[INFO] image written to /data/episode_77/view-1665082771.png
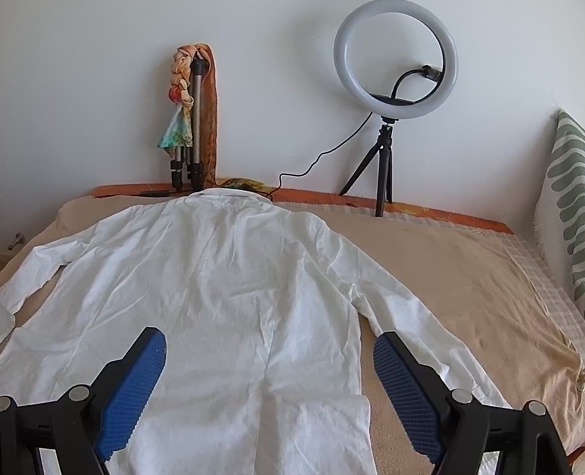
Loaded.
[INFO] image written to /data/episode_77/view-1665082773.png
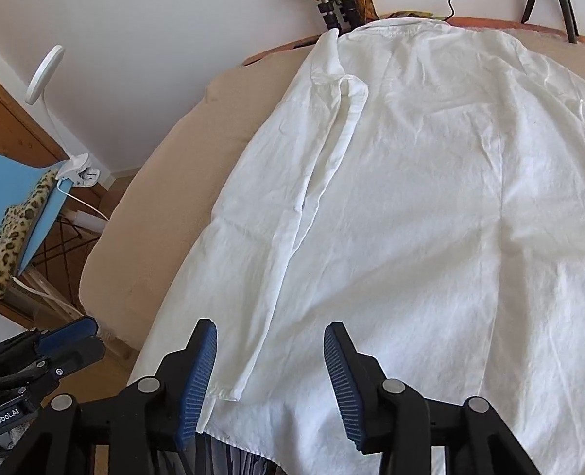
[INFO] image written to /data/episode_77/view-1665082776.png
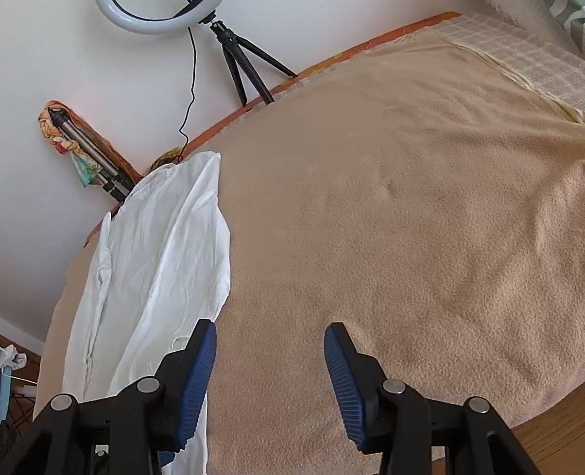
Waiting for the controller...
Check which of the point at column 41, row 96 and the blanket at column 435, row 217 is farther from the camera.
The point at column 41, row 96.
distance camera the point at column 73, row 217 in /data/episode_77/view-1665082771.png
~52.0 centimeters.
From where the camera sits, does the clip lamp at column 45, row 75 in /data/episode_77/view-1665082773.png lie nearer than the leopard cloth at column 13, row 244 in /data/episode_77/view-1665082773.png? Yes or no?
Yes.
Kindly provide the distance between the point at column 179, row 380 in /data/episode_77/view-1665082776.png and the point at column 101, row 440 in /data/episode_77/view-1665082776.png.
~3.1 centimeters.
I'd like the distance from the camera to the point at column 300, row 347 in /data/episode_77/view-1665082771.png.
~32.5 centimeters.
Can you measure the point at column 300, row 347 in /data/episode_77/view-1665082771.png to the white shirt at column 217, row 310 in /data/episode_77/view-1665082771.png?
~11.1 centimeters.
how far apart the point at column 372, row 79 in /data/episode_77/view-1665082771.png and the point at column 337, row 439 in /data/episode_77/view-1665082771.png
~64.2 centimeters.
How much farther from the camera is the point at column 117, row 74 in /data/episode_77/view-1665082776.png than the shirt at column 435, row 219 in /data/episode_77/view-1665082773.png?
32.0 centimeters.
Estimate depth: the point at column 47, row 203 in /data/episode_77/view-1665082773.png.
~51.6 centimeters.
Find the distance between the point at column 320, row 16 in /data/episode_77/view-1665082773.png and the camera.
~50.8 centimeters.
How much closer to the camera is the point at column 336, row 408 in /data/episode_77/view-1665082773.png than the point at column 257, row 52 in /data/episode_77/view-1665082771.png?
39.8 centimeters.
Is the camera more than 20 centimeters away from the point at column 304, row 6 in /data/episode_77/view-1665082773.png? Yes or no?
Yes.
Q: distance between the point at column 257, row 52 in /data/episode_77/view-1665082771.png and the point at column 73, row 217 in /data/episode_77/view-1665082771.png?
~53.1 centimeters.
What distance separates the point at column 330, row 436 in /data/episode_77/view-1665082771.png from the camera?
~23.3 centimeters.
